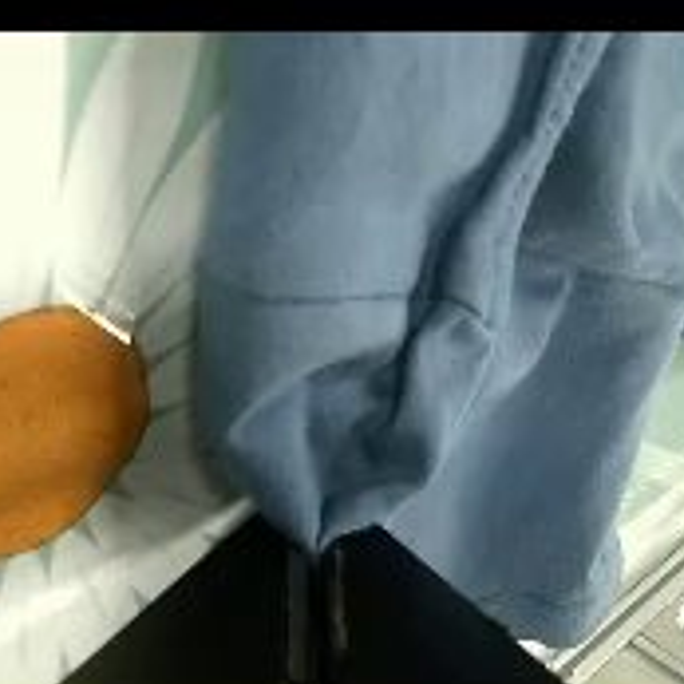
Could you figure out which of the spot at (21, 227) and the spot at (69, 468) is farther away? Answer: the spot at (69, 468)
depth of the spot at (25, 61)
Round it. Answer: approx. 10 cm
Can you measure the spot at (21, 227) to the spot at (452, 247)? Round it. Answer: approx. 7 cm
